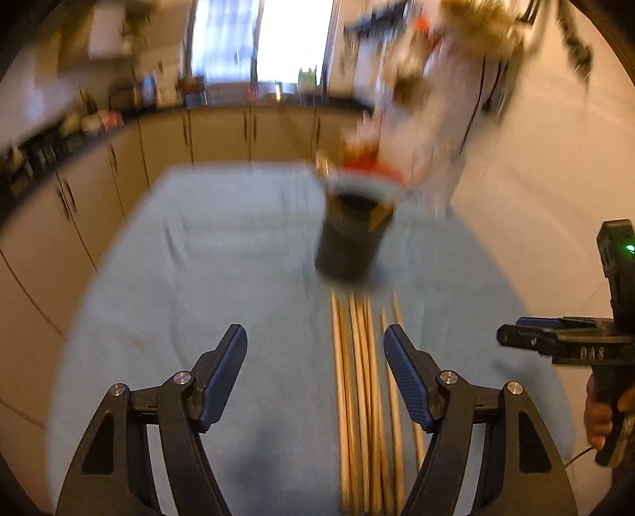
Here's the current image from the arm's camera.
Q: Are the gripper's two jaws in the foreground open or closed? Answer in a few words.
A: Open, with a gap between them
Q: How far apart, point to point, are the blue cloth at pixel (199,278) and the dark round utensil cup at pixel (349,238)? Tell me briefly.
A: 18.8 cm or so.
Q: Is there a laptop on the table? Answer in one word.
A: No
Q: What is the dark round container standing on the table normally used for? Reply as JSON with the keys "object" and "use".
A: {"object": "dark round container", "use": "holding utensils or other small items upright"}
